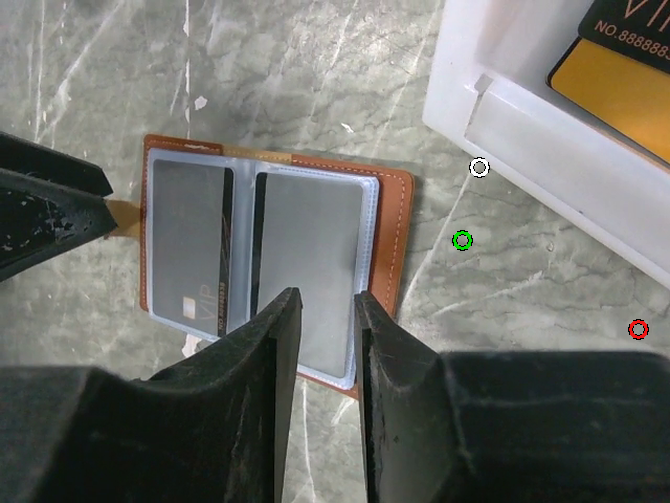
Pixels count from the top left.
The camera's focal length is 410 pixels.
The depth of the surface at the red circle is 136 mm.
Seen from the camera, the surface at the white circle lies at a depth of 151 mm.
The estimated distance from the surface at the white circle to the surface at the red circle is 76 mm.
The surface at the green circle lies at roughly 159 mm from the camera.
